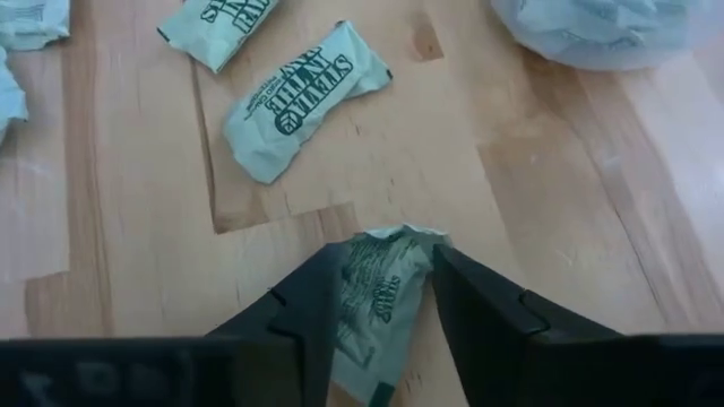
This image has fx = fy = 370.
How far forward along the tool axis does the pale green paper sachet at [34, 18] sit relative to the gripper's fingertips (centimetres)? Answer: 4.4
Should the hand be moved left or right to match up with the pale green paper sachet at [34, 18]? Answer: left
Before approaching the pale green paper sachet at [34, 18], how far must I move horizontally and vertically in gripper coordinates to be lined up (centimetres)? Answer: 12.3 left, then 7.0 up
